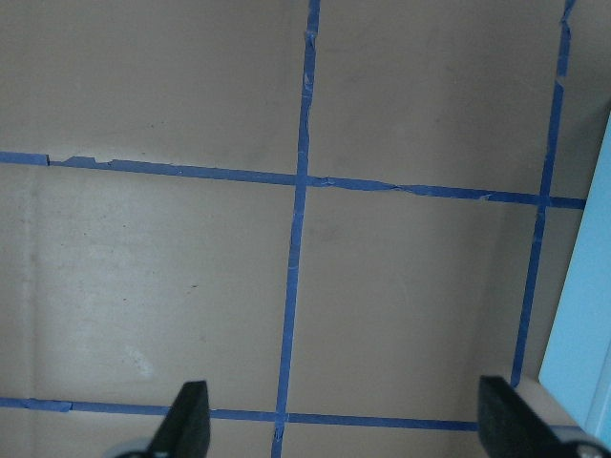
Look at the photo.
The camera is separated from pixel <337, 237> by 0.428 meters.
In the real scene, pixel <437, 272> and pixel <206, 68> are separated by 0.291 meters, point to point.
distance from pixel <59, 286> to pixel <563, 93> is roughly 0.513 meters
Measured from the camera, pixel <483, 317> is 0.447 meters away.
